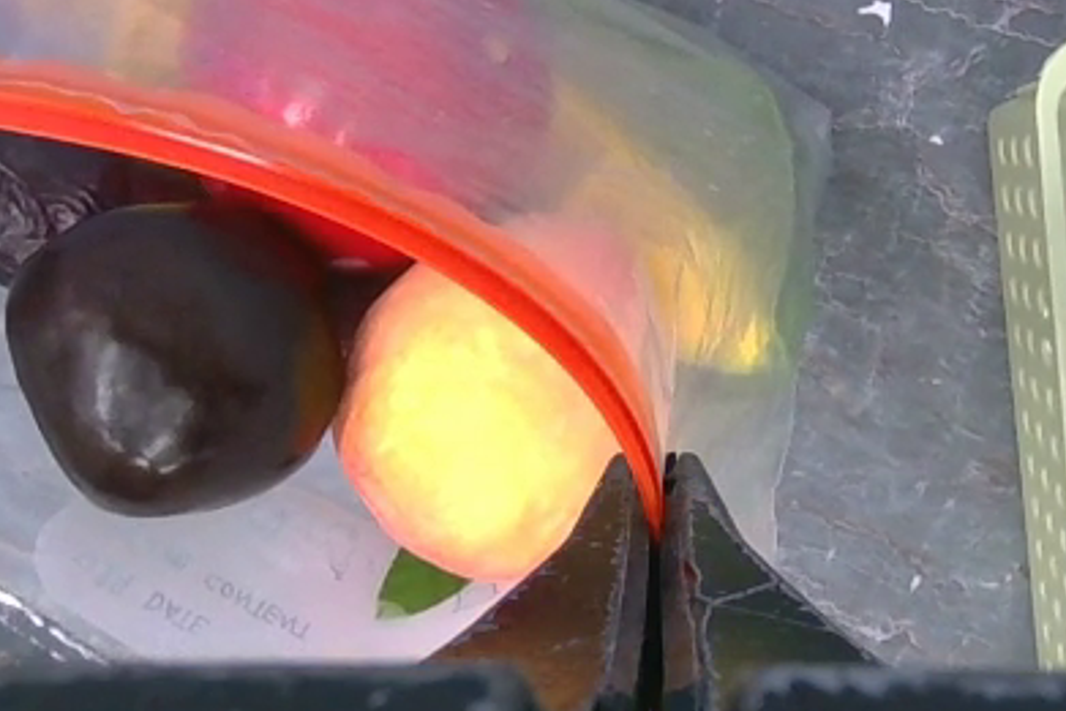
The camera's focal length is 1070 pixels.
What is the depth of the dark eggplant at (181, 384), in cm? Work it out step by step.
True span ≈ 5.6 cm
Endpoints: (147, 209), (205, 508)
Apparent span = √((205 − 147)² + (508 − 209)²) = 305 px
Depth = focal length × true span / apparent span = 1070 × 5.6 / 305 = 19.6 cm
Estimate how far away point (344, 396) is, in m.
0.207
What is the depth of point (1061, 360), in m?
0.282
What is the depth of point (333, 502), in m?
0.217
